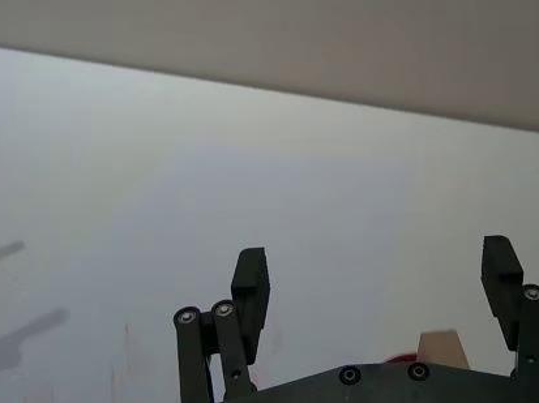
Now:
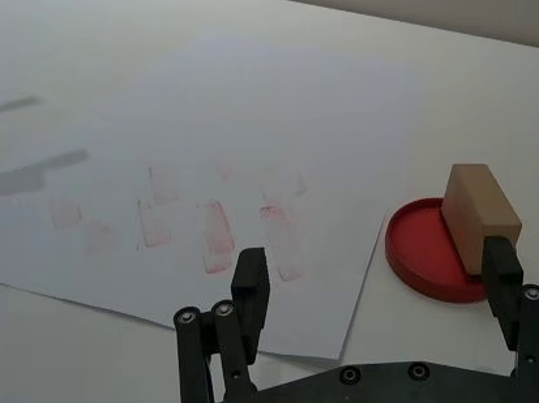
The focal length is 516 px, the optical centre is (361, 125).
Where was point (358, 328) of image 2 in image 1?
out of view
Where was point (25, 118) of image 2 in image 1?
[9, 270]
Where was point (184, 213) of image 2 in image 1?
[158, 385]
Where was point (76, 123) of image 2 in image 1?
[58, 273]
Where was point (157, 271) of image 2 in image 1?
out of view
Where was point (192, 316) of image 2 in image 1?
on the gripper
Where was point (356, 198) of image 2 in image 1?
[333, 352]
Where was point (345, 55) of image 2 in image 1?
[331, 159]
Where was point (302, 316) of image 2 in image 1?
out of view
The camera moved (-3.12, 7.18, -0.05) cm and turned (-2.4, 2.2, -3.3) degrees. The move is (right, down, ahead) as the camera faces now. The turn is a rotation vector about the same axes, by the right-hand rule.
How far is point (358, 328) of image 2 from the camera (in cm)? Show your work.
Match in image 1: out of view, so can't triangulate
Estimated depth ≈ 21.4 cm
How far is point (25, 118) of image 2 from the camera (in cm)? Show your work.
Match in image 1: (9, 270)
Lens distortion: small
With the camera's turn undone = (9, 270) rotated by (2.4, -2.2, 3.3) degrees = (-24, 229)
Shift in y = 229 - 118 = 111 px
Pixels from centre = 229 - 125 = 104 px
Depth = (focal length · move down - pixels from centre · move ahead) / shift = (516 · 7.18 - 104 · (-0.05)) / 111 = (3704.88 - (-5.2)) / 111 = 3710.08 / 111 = 33.4 cm
